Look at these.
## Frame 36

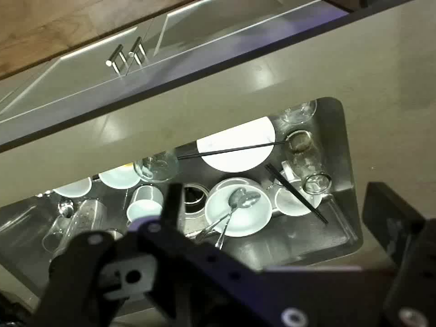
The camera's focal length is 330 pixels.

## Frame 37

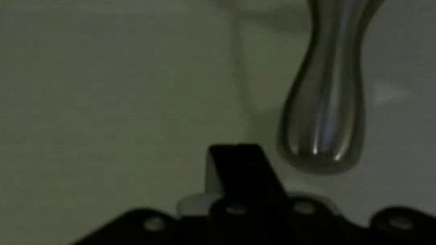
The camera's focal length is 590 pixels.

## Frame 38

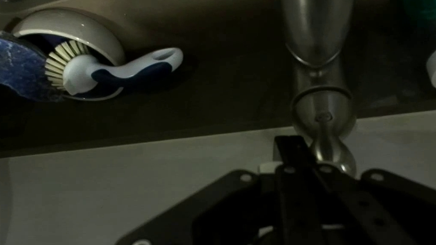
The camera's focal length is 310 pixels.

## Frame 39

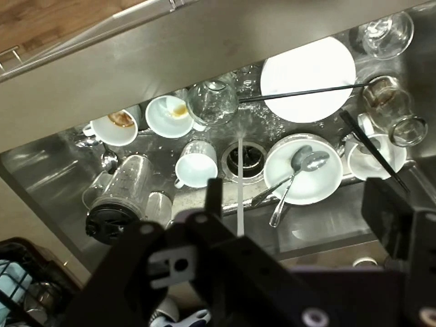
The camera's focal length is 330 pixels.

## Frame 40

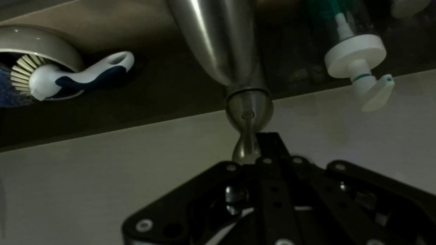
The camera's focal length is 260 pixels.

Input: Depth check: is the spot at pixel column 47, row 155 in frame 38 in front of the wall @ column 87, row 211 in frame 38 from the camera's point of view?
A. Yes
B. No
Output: B
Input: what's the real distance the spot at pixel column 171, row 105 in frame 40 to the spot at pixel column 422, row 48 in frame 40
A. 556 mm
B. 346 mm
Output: B
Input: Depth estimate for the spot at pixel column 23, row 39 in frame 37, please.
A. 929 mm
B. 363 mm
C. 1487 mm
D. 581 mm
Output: B
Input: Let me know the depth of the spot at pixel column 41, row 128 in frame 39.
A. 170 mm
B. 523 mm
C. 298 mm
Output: B
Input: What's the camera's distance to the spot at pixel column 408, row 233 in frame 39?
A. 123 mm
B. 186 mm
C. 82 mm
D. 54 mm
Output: A
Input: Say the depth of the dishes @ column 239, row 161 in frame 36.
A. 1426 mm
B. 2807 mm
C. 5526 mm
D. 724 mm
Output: D
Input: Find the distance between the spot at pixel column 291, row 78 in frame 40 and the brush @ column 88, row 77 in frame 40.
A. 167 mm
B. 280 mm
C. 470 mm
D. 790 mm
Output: B
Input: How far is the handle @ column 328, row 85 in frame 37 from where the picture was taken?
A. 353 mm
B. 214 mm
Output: B
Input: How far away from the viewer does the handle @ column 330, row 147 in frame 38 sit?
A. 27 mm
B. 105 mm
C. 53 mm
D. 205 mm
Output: D
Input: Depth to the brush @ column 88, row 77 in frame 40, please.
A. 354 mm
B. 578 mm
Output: A
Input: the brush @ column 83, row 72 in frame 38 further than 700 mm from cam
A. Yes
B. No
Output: B
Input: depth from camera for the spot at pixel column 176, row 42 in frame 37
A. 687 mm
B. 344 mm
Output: B
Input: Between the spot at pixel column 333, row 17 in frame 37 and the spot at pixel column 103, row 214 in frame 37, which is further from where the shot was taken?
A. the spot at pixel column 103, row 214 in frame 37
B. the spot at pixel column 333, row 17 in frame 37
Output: A
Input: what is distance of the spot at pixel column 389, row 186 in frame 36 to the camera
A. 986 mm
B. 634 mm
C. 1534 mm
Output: B
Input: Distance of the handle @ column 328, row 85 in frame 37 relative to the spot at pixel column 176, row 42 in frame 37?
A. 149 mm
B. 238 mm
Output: A
